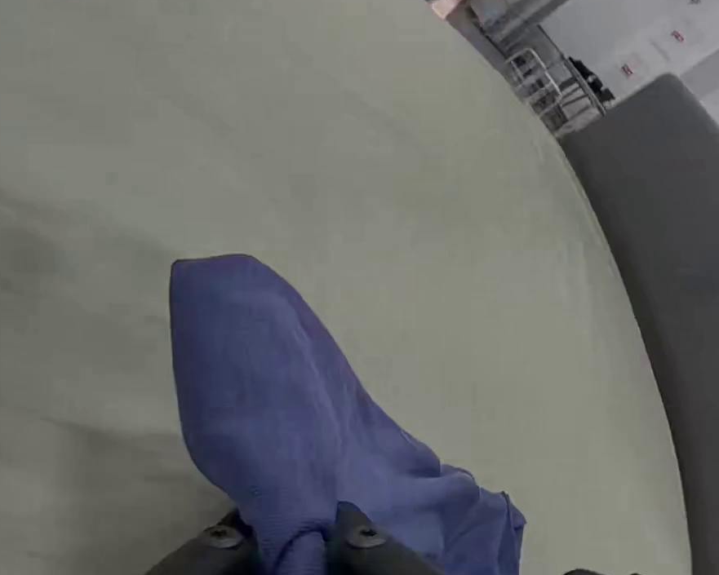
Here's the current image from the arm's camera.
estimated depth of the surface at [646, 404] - 86.8 cm
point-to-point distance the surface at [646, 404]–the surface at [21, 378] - 106.4 cm
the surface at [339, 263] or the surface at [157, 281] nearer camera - The surface at [157, 281]
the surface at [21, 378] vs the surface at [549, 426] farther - The surface at [549, 426]
